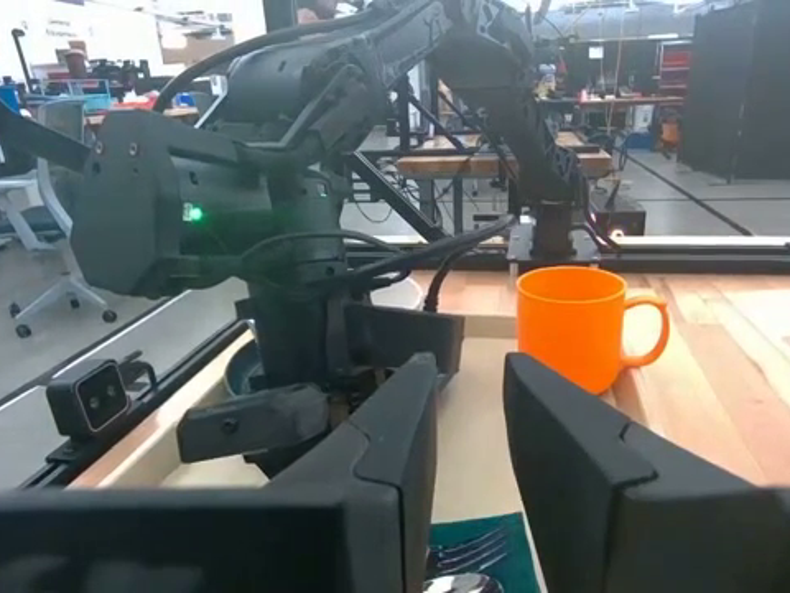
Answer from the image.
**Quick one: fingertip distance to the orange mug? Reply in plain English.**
The orange mug is located 30.2 cm from the end effector's fingertips.

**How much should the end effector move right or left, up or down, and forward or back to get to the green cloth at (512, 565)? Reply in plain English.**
The move that takes the tool tip to the green cloth, in its own frame, is 3.4 cm right, 17.5 cm down and 11.3 cm forward.

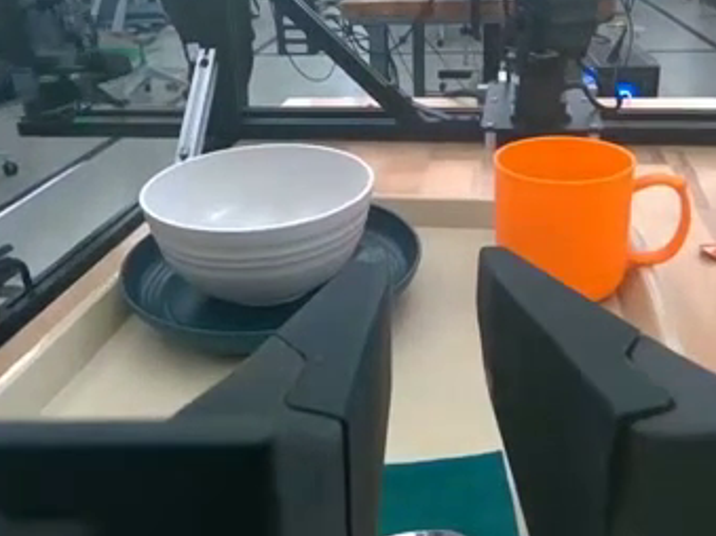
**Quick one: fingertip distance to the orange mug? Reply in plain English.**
The orange mug is located 31.6 cm from the end effector's fingertips.

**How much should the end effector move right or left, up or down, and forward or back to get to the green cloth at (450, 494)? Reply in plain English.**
The move that takes the tool tip to the green cloth, in its own frame, is 1.9 cm right, 17.6 cm down and 12.7 cm forward.

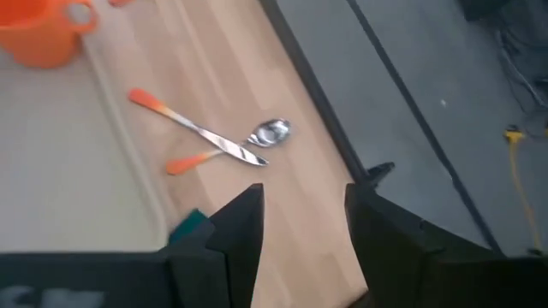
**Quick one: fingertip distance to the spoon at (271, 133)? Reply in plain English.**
The spoon at (271, 133) is located 35.5 cm from the end effector's fingertips.

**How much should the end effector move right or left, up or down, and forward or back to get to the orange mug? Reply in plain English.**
The move that takes the tool tip to the orange mug, in its own frame, is 28.6 cm left, 7.7 cm up and 25.3 cm forward.

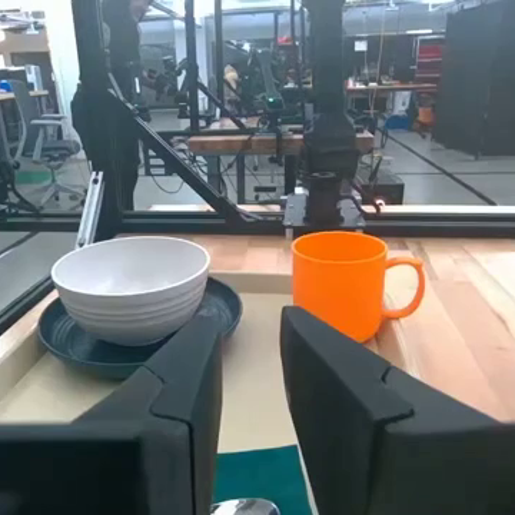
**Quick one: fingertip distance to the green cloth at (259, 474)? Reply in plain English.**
The green cloth at (259, 474) is located 21.8 cm from the end effector's fingertips.

